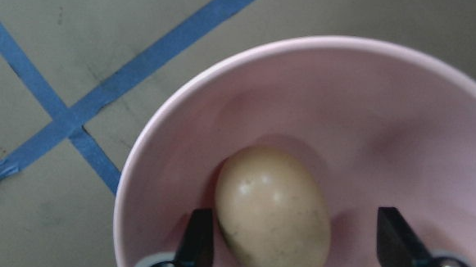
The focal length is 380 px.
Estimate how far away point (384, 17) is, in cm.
15.4
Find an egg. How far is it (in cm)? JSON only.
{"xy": [270, 203], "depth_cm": 13.7}
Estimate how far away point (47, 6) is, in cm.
16.9
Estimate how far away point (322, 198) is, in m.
0.145
